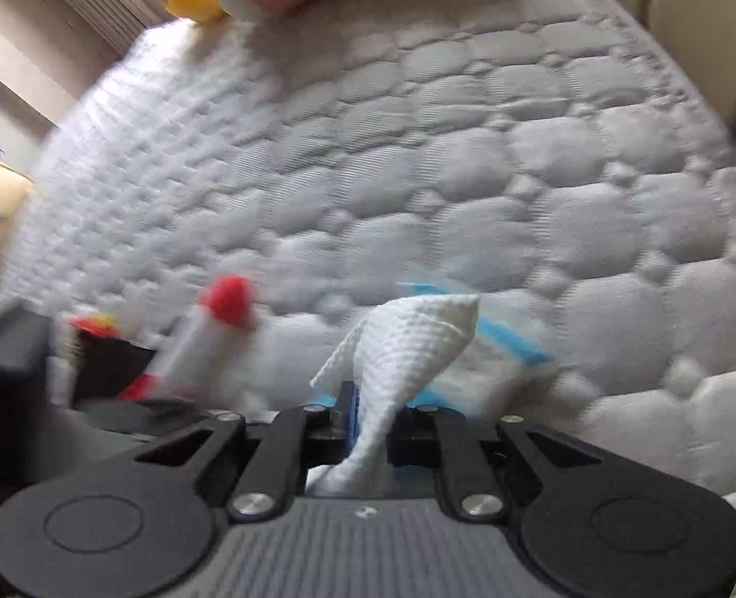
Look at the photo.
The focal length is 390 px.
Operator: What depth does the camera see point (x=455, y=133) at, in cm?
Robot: 28.4 cm
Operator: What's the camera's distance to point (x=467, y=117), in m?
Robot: 0.285 m
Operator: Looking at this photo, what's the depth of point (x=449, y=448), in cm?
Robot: 7.6 cm
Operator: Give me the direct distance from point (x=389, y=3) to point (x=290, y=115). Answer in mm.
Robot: 225 mm
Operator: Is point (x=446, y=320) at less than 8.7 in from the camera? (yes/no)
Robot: Yes
